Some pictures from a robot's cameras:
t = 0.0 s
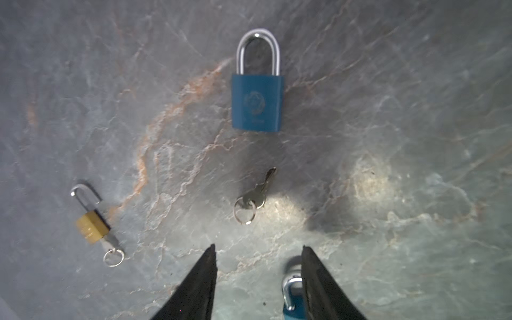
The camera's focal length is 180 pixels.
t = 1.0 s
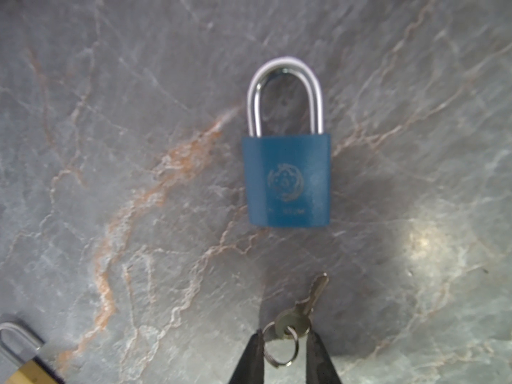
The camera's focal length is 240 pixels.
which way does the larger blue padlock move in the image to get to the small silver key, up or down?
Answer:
down
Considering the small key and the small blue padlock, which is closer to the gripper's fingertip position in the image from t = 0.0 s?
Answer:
the small key
